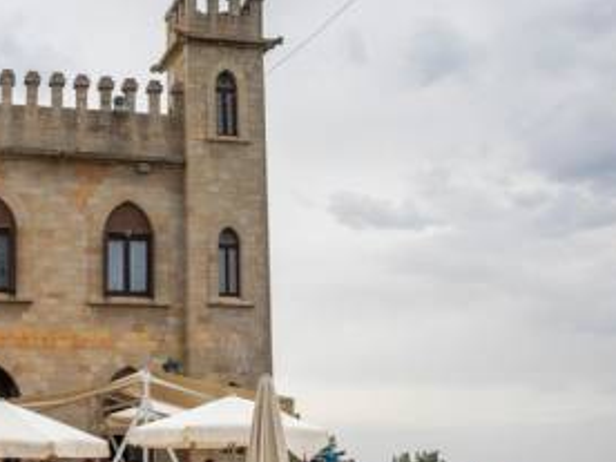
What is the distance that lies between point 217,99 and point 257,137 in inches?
51.7

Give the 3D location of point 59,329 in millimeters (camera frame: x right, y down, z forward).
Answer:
(-5547, 2186, 25423)

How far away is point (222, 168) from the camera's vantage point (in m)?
27.2

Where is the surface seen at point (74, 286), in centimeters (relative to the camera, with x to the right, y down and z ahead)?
(-525, 125, 2574)

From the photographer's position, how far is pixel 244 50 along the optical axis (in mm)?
27932

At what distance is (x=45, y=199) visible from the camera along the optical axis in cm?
2599

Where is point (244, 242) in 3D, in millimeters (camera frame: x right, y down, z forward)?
(-1486, 261, 26849)

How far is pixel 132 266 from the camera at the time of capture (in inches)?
1046

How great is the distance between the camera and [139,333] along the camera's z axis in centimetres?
2598

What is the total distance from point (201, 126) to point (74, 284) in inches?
188

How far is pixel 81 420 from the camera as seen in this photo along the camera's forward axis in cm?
2480

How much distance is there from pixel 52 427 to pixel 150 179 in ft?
37.9

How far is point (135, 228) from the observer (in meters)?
26.7

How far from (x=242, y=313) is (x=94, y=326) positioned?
3.37 metres

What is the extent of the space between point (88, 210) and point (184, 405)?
18.7ft

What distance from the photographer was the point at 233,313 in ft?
86.6

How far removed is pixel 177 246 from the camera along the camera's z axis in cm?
2683

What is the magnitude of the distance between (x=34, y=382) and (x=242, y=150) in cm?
728
